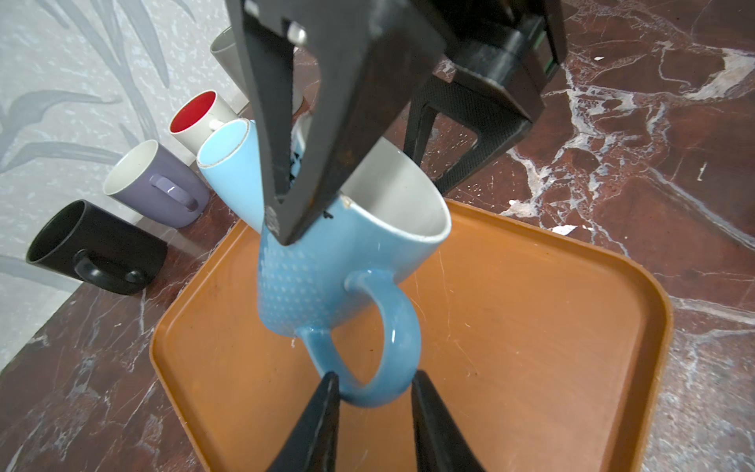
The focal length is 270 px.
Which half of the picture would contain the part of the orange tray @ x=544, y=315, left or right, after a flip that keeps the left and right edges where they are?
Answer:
right
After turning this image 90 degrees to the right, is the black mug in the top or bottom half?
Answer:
top
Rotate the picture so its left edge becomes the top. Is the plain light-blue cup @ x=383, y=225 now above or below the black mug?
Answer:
below
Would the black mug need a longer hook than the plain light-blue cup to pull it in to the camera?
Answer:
yes
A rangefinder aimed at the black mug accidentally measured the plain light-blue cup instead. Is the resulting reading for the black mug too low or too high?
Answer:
too low
